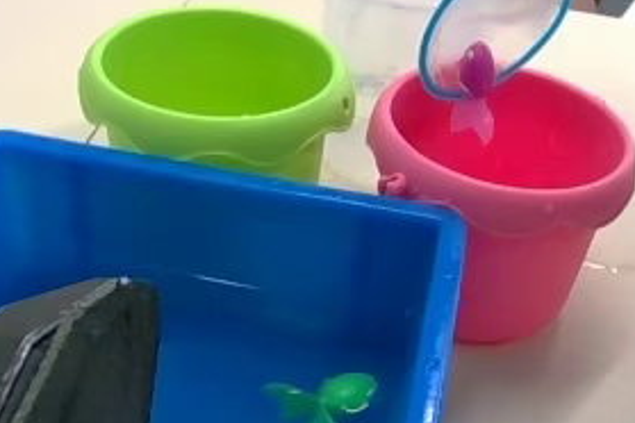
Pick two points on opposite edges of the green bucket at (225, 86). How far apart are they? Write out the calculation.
Real span ≈ 11.9 cm
Endpoints: (84, 61), (353, 110)
Apparent span = √((353 - 84)² + (110 - 61)²) = 273 px
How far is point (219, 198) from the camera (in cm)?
35.4
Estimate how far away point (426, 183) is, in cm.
34.9
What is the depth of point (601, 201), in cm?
36.4
